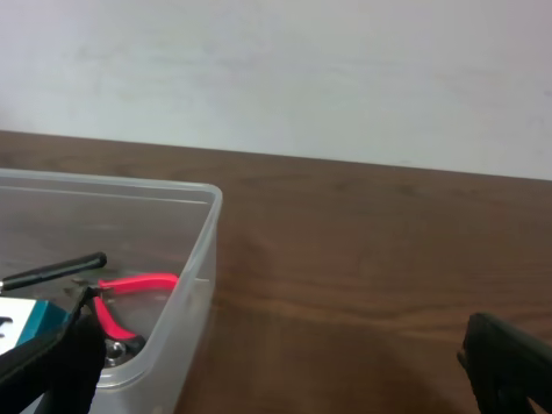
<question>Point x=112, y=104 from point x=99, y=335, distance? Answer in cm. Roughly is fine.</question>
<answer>~61 centimetres</answer>
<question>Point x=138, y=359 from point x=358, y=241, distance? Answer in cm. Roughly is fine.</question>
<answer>~29 centimetres</answer>
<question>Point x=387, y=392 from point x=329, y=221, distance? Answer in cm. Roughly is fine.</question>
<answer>~22 centimetres</answer>
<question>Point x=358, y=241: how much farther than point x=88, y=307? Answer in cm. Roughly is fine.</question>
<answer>by 10 centimetres</answer>
